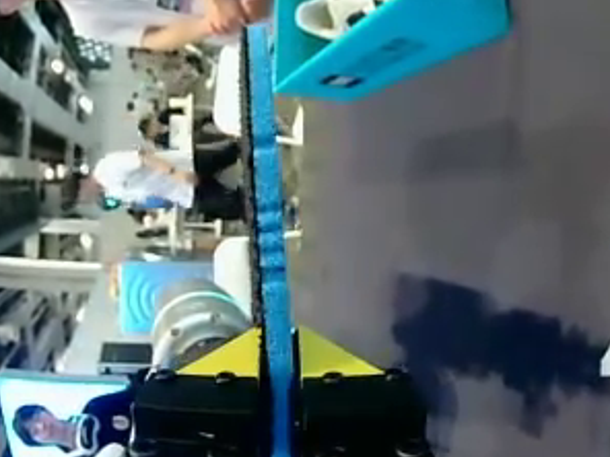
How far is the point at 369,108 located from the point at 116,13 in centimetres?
83.0

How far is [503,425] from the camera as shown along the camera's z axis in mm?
393

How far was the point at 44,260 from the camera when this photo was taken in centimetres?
583.5

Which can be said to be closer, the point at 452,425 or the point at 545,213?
the point at 545,213

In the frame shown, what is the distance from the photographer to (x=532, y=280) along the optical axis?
0.373 metres

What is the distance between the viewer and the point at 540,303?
1.188 feet

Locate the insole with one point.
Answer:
(258, 128)

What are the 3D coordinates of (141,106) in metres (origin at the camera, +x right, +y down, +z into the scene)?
(-2.556, -1.871, 6.223)

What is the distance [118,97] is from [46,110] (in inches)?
56.07

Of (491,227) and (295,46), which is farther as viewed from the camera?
(295,46)

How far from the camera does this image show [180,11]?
1.052m

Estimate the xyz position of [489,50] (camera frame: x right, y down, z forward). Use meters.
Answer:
(0.201, -0.184, 0.406)

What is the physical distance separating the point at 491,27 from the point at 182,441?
0.442 m

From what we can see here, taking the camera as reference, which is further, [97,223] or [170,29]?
[97,223]

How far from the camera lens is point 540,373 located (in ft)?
1.166

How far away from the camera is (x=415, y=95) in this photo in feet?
1.769

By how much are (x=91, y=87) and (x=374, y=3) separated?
7199mm

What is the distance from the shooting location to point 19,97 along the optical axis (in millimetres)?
5972
